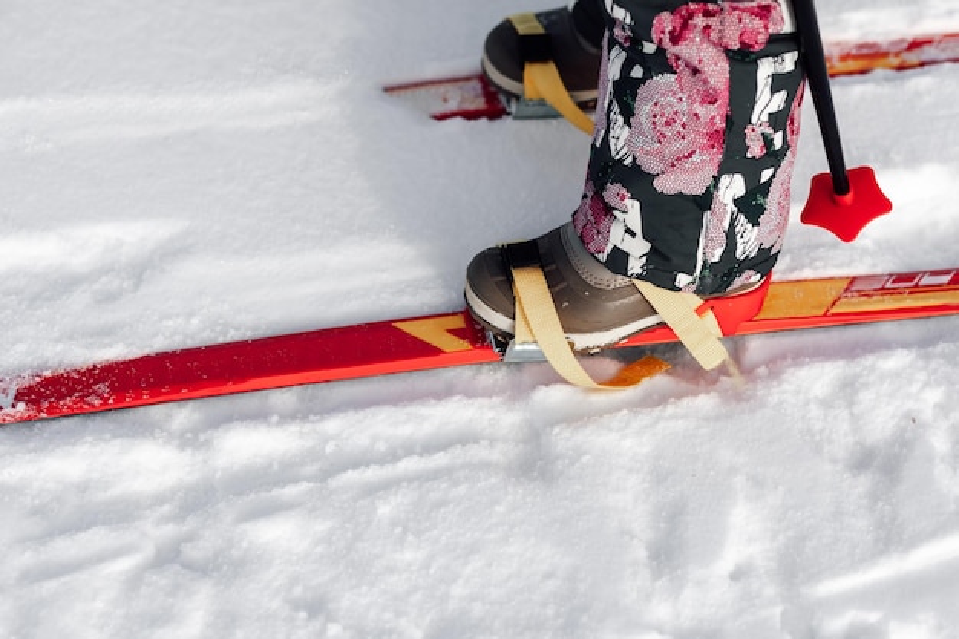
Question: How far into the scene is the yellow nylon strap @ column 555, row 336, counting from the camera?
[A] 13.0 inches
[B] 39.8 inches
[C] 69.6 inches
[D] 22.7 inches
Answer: [B] 39.8 inches

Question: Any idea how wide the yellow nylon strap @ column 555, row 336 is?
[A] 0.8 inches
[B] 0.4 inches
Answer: [A] 0.8 inches

